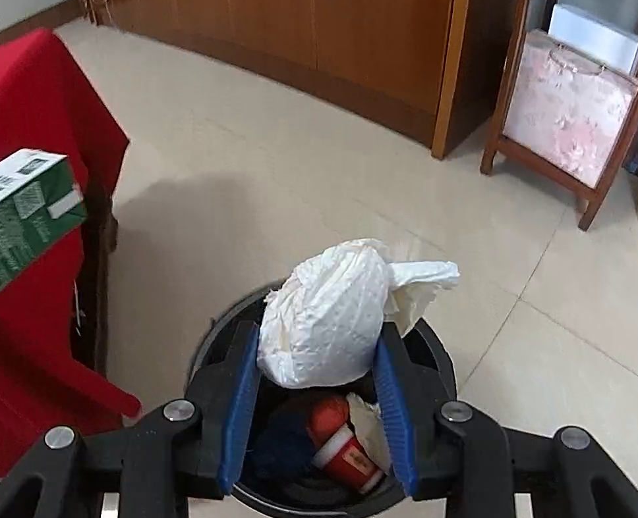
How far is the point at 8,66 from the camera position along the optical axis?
0.362 meters

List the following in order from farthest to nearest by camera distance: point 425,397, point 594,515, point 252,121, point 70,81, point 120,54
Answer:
point 120,54, point 252,121, point 70,81, point 425,397, point 594,515

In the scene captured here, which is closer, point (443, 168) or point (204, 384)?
point (204, 384)

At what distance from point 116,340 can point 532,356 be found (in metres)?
0.709

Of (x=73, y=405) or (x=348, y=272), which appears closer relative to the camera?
(x=348, y=272)

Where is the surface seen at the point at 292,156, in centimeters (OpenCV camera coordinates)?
(-6.2, -24.3, 94.6)

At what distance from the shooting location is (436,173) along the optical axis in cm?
90.4

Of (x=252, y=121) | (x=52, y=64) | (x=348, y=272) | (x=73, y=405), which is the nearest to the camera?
(x=348, y=272)

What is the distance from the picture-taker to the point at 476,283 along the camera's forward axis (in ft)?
2.307

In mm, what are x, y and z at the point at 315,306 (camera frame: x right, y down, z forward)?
(-1, 13, 107)

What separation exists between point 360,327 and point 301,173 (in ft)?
2.720

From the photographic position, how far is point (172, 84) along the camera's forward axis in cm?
124.2

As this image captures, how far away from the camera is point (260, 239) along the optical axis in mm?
780

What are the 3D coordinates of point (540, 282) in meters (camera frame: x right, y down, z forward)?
(0.424, 0.052, 0.696)

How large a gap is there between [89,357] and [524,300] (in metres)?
0.726

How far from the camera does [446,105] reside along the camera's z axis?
82.3 cm

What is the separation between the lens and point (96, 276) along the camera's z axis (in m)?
0.600

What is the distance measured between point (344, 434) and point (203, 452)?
45.4cm

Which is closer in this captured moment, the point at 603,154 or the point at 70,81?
the point at 70,81

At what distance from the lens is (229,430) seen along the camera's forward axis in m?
0.075

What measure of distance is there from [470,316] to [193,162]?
720 millimetres

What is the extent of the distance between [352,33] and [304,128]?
282 millimetres

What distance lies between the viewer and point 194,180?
899mm
